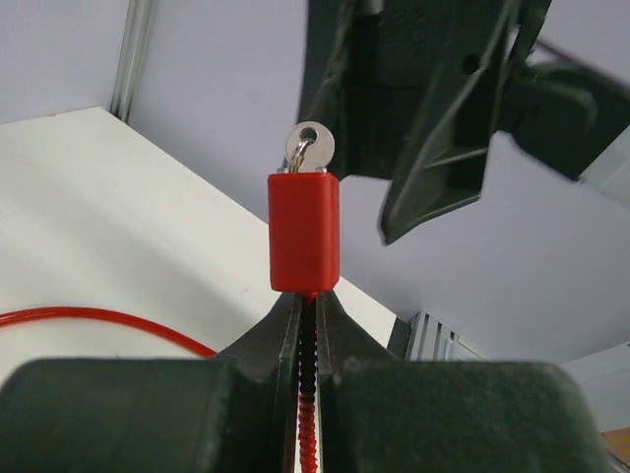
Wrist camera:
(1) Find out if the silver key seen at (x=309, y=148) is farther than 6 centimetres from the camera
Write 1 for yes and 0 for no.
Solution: 1
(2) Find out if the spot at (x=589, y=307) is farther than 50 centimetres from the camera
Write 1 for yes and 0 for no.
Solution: 1
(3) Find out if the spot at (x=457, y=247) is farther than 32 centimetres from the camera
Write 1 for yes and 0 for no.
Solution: 1
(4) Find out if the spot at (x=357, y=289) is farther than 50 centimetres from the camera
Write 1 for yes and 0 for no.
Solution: 1
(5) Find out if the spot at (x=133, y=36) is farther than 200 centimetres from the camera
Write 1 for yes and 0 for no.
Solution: 0
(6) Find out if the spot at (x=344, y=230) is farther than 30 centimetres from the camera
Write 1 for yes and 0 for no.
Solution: 1
